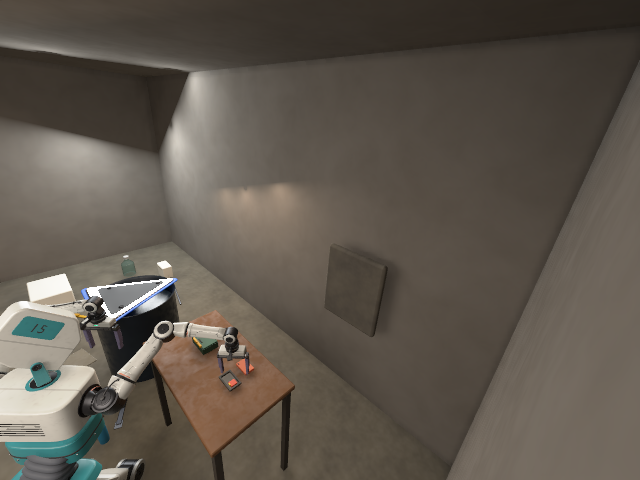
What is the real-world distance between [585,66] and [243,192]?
8.510ft

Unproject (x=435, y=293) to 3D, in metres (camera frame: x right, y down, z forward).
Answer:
(0.714, 0.331, 1.685)

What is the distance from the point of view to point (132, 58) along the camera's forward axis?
94.46 inches

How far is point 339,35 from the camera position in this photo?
1.294 m

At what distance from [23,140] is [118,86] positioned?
127.3 cm

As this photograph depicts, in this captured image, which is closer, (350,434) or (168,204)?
(350,434)

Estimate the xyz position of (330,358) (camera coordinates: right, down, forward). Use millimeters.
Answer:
(99, 1118, 2574)

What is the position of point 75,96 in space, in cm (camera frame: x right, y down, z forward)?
(-305.5, -179.3, 340.8)

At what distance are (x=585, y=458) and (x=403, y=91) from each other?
1.714 m

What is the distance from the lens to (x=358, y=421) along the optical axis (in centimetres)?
218.0

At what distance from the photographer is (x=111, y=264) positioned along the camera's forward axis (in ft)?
13.235

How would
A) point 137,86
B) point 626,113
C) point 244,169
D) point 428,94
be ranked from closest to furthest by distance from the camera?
1. point 626,113
2. point 428,94
3. point 244,169
4. point 137,86

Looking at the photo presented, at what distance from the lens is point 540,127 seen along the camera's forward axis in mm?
1166

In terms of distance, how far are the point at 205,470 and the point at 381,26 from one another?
2.705 m

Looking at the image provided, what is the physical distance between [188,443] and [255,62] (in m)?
2.878

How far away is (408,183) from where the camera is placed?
1.627 m

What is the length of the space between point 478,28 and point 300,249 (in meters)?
1.856

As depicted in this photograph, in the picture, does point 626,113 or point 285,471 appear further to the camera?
point 285,471

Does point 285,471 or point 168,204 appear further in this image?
point 168,204

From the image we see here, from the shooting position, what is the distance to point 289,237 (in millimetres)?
2538

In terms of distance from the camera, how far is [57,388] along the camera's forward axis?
3.425ft

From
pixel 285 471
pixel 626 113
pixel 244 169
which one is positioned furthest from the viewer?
pixel 244 169

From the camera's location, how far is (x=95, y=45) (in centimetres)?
197.2
